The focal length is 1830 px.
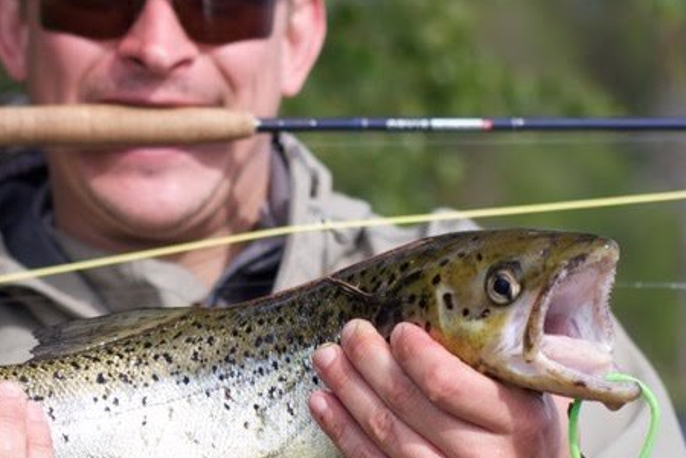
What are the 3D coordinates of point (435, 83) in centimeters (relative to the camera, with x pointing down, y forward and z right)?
(-58, 738, 36)

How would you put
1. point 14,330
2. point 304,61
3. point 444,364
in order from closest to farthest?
point 444,364 → point 14,330 → point 304,61

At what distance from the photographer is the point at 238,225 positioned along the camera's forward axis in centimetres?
358

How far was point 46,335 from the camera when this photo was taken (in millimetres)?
2782

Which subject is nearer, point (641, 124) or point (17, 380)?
point (17, 380)

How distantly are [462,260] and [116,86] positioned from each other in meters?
1.22

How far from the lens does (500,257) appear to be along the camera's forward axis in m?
2.44

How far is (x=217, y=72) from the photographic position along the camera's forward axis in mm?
3530

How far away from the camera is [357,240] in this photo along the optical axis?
3.35 m

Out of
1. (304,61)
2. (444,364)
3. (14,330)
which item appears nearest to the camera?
(444,364)

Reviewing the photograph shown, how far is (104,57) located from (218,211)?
1.21 feet

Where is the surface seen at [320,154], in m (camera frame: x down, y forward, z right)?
(-0.29, 7.34, -0.09)

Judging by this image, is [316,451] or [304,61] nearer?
[316,451]

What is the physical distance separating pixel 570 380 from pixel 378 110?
5.16 m

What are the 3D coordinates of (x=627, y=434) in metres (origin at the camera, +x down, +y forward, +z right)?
(0.34, 3.06, 0.46)

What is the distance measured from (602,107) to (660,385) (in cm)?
435

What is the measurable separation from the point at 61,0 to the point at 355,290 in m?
1.15

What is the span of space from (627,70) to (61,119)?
189 ft

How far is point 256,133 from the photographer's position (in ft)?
11.3

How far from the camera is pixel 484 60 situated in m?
7.63

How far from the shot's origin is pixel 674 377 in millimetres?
57746

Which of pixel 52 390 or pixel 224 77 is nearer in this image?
pixel 52 390

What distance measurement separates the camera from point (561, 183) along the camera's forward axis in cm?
4858
